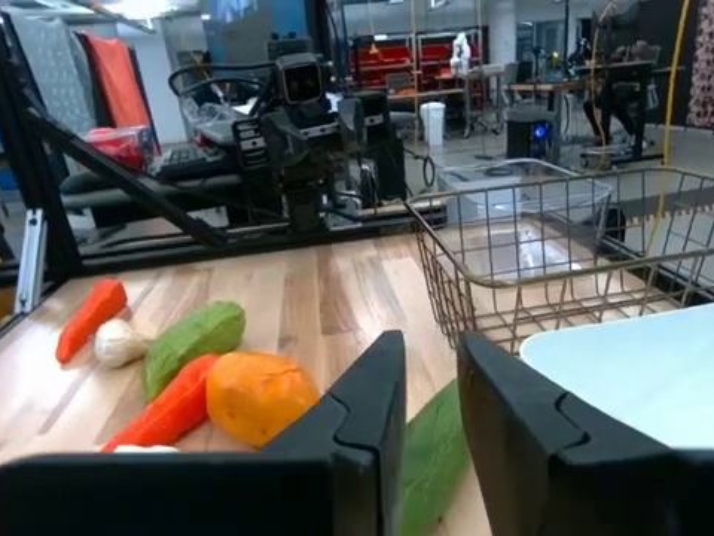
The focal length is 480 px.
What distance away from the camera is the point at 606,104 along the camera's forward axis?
428.8 cm

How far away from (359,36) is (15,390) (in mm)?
4416

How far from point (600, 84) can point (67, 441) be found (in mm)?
4933

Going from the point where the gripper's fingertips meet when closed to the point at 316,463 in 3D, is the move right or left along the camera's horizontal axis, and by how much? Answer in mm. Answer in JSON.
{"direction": "left", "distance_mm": 19}

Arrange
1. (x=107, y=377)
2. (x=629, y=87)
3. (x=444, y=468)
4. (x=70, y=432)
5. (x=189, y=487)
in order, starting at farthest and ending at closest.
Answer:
(x=629, y=87) → (x=107, y=377) → (x=70, y=432) → (x=444, y=468) → (x=189, y=487)

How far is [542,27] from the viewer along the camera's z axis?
432.8cm

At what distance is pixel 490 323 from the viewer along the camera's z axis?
45.4 cm

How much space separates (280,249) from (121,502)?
717mm

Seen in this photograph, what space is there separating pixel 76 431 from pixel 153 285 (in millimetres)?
311

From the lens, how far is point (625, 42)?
4198 millimetres

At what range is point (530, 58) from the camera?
442.3cm

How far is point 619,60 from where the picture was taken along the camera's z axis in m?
4.230

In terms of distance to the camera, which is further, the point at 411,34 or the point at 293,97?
the point at 411,34

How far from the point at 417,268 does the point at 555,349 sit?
32.9 centimetres

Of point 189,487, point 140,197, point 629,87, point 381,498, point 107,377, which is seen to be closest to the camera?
point 189,487

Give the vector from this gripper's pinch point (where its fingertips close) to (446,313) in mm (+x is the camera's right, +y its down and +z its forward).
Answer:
(66, 22, 328)

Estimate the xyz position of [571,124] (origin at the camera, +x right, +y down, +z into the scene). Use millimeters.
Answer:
(2047, -1365, 4480)

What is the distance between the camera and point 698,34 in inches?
177.71

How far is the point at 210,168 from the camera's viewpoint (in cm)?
111.3

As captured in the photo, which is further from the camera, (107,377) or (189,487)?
(107,377)

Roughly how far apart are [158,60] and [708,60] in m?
5.227

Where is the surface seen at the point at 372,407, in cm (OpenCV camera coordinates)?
(0.2, 2.0, 7.0)

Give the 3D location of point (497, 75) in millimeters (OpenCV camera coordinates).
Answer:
(1319, -1801, 4449)

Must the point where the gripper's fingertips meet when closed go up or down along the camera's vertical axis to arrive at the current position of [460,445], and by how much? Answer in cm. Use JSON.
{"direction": "down", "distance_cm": 8.6}

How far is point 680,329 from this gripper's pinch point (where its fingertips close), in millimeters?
260

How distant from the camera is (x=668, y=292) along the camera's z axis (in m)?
0.473

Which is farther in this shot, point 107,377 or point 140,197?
point 140,197
